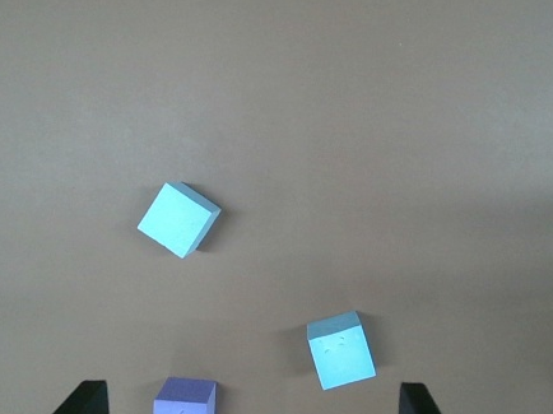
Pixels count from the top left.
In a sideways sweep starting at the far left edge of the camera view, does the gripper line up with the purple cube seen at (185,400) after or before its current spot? before
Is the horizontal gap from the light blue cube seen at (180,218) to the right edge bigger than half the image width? yes
